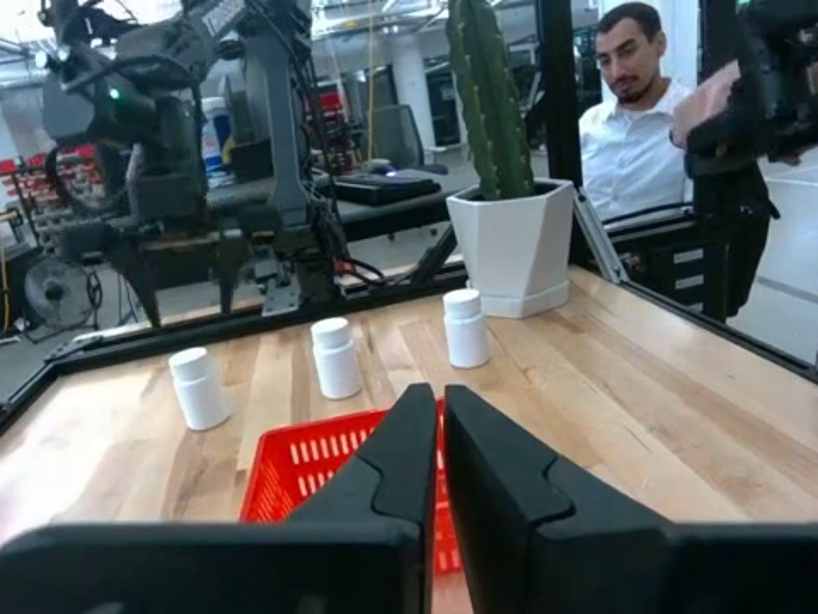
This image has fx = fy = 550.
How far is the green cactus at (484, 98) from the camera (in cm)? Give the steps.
True size ≈ 5.5 cm
Edges: (465, 103), (514, 92)
Size in the image = sqrt((514 - 465)^2 + (103 - 92)^2) = 50 px
Distance from the camera = focal length * true size / size in the image = 550 * 5.5 / 50 = 60.5 cm
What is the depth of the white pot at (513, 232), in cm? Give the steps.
True size ≈ 12.1 cm
Edges: (463, 255), (570, 244)
Size in the image = sqrt((570 - 463)^2 + (255 - 244)^2) = 108 px
Distance from the camera = focal length * true size / size in the image = 550 * 12.1 / 108 = 61.6 cm
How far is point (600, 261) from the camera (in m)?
0.693
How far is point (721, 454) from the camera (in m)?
0.362
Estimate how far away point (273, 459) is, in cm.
33.6
